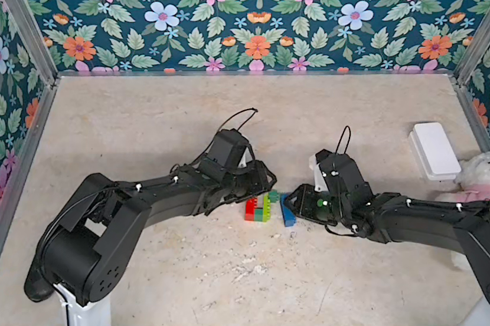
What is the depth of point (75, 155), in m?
1.058
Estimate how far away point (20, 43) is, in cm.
112.4
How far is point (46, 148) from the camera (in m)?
1.077
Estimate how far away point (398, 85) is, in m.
1.211
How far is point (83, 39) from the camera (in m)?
1.172
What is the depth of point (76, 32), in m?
1.151
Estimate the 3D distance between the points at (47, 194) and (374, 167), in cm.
76.6
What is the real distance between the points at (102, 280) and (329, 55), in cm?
90.8
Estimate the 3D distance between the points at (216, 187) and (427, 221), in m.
0.326
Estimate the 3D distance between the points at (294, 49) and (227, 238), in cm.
55.7
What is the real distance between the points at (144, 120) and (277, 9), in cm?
44.6
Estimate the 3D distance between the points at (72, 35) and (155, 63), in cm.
23.3
